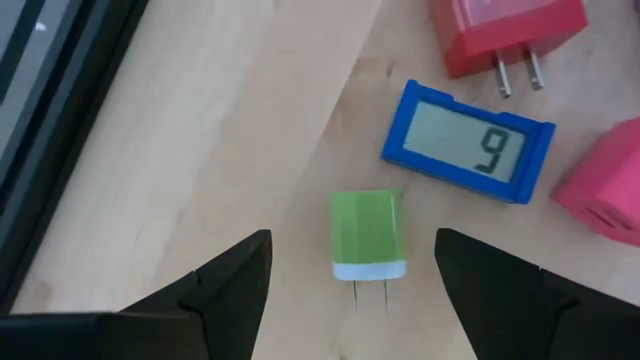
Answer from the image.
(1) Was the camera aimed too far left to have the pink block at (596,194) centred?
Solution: yes
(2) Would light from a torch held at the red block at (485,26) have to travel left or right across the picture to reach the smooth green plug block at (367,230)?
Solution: left
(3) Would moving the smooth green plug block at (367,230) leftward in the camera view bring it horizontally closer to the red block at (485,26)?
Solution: no
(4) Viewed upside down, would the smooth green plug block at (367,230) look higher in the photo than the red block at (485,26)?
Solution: yes
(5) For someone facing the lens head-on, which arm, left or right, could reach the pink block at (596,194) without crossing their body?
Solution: left
